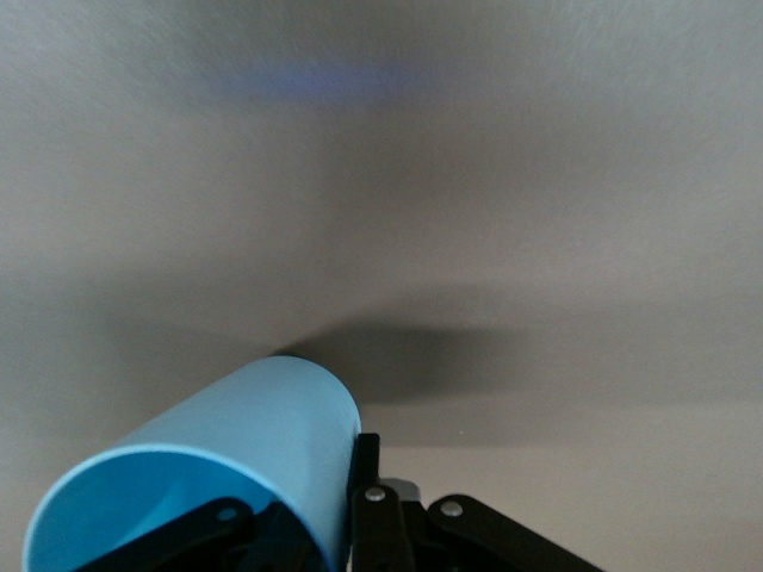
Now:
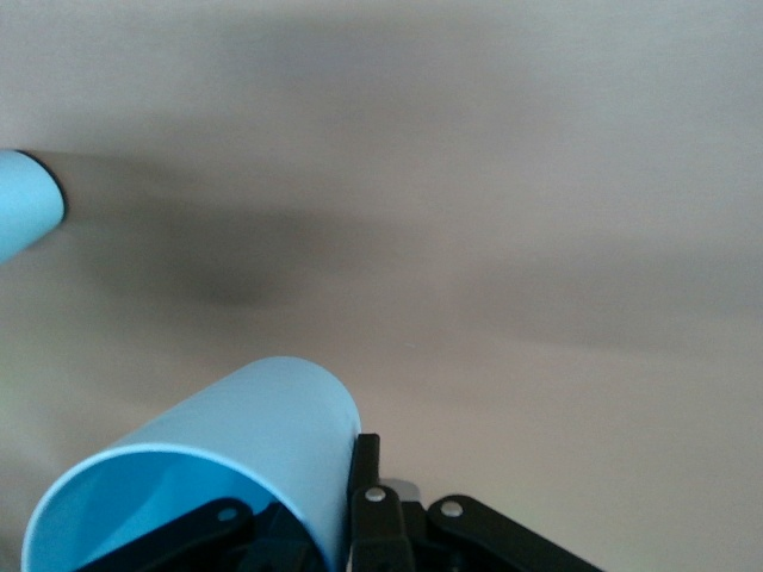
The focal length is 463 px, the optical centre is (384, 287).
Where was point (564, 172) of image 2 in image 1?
[1, 378]
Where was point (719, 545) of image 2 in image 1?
out of view
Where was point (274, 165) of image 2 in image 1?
out of view
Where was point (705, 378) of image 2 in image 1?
hidden
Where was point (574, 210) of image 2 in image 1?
[43, 412]
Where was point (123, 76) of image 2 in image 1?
out of view
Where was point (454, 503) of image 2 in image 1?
on the gripper
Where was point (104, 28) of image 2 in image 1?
out of view
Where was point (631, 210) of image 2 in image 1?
[96, 409]
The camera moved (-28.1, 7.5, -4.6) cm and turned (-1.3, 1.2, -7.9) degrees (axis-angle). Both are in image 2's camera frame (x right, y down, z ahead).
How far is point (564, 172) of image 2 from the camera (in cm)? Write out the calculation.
Match in image 1: (1, 378)
Lens distortion: small
Without the rotation = (1, 378) rotated by (1.3, -1.2, 7.9) degrees = (-23, 314)
Shift in x = -23 - 564 = -587 px
Pixels from centre = -23 - 384 = -407 px
Depth = (focal length · move right - pixels from centre · move ahead) / shift = (463 · (-28.1) - (-407) · (-4.6)) / (-587) = (-13010.3 - 1872.2) / (-587) = -14882.5 / (-587) = 25.4 cm
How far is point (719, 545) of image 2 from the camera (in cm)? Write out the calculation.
Match in image 1: out of view, so can't triangulate
Depth ≈ 38.1 cm
